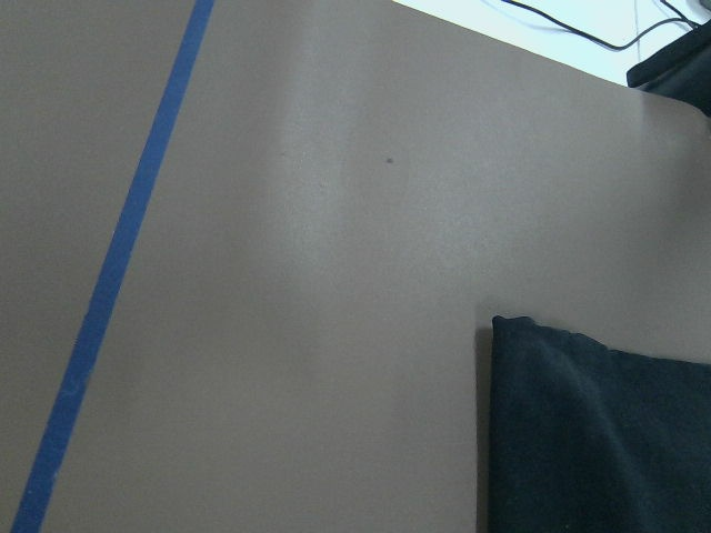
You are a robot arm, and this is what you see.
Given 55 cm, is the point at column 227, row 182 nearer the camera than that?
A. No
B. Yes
B
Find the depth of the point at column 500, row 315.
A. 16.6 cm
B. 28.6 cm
B
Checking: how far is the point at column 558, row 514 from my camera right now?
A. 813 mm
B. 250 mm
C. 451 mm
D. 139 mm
B
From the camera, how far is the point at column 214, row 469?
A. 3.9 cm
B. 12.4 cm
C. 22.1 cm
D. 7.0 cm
C
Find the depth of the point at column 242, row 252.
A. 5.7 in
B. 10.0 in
B
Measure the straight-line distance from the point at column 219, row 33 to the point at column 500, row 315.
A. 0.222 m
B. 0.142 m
A
